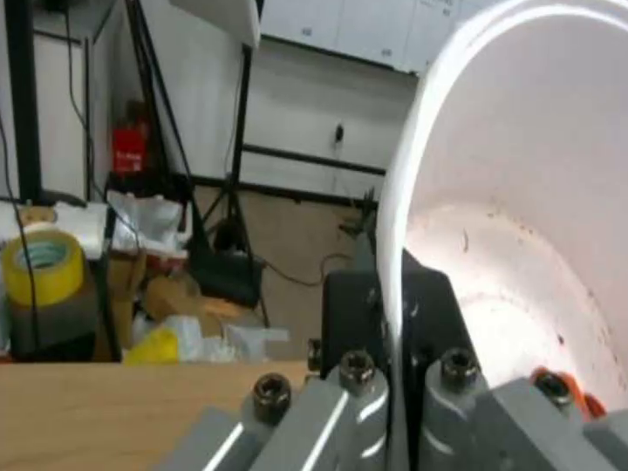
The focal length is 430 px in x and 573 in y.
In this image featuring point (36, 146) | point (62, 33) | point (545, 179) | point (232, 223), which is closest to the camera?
point (545, 179)

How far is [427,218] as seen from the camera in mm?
206

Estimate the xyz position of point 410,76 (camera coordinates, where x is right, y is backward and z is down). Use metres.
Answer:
(0.629, -2.772, -0.776)

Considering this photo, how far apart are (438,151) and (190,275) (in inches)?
73.90

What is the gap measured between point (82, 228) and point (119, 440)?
0.67 metres

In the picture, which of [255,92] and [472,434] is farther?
[255,92]

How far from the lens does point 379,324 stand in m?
0.11

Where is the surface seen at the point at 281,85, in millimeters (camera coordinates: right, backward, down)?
(-200, -2711, -699)

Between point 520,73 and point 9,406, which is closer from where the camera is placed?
point 520,73

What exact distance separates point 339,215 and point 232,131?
0.89 metres

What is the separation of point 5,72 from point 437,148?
1185 millimetres

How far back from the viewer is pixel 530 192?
21.1 cm

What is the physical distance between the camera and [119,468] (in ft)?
1.52

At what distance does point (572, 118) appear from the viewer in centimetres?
19.0

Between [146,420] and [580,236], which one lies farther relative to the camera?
[146,420]

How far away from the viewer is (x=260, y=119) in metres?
2.76

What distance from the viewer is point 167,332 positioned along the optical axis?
4.532ft

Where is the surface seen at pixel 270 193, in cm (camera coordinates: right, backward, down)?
(-29.6, -300.0, -21.9)

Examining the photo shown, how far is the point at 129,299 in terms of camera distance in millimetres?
1619

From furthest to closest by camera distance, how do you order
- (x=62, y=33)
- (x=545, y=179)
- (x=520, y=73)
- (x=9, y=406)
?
(x=62, y=33)
(x=9, y=406)
(x=545, y=179)
(x=520, y=73)

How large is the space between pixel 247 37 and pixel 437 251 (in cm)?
138.1

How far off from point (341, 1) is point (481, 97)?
2.48 metres

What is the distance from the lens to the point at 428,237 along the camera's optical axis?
0.20 metres
